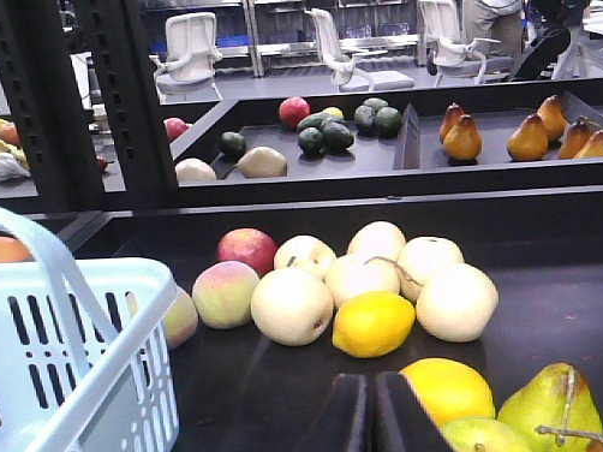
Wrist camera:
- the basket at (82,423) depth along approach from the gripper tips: 17.1 centimetres.
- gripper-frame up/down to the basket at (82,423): Down by 12.0 centimetres.
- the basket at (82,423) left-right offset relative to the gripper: Left by 14.9 centimetres.
